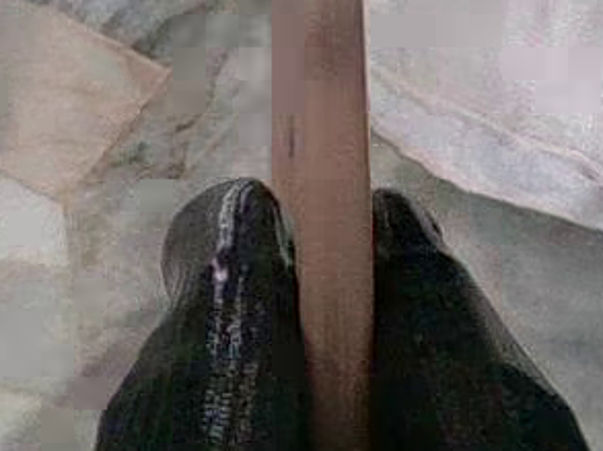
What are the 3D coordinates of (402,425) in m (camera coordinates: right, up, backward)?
(0.007, -0.015, -0.062)

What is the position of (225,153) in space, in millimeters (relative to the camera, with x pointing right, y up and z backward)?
(-77, 73, -843)

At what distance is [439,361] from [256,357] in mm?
14

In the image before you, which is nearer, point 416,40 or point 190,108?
point 416,40

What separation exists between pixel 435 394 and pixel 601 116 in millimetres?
614

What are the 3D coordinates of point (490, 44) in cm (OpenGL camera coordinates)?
(14.0, 13.4, -62.8)

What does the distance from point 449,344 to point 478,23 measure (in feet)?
1.93

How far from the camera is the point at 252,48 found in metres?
0.91

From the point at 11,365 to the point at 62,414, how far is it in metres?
0.07

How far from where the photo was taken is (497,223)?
819 mm

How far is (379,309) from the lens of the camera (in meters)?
0.07

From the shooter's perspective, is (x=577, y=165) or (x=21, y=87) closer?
(x=577, y=165)

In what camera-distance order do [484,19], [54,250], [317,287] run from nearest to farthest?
[317,287]
[484,19]
[54,250]

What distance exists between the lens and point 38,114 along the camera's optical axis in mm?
855

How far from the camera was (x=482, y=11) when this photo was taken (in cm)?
60.9

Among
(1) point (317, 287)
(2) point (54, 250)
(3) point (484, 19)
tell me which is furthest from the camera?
(2) point (54, 250)

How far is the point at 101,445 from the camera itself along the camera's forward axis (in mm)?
62

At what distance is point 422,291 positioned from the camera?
71 millimetres

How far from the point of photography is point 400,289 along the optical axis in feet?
0.23

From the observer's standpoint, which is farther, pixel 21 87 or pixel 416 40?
pixel 21 87

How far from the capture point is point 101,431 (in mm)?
63
